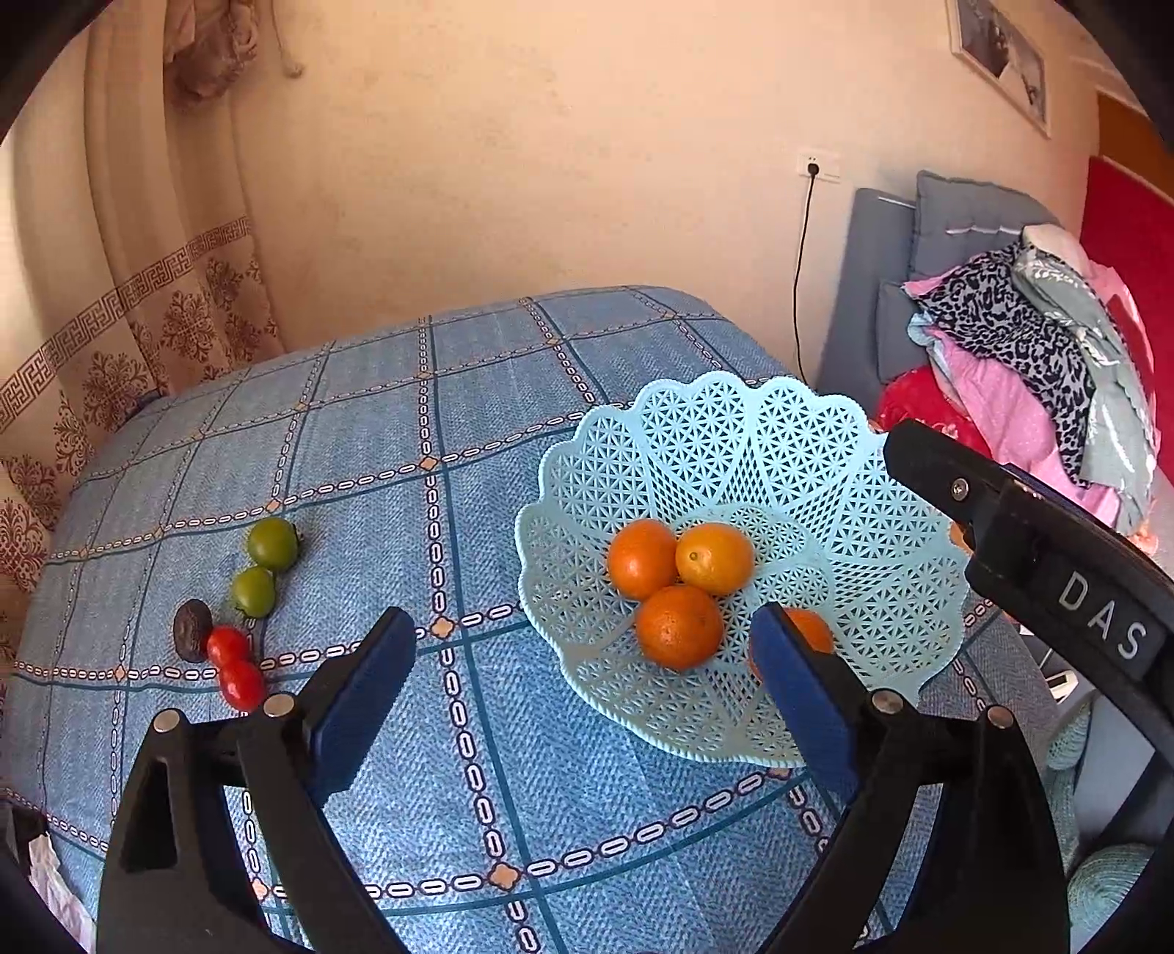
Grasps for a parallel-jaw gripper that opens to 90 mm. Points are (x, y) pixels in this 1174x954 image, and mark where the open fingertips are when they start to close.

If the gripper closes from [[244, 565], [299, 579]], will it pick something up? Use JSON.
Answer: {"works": true}

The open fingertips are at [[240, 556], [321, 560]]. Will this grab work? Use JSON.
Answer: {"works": true}

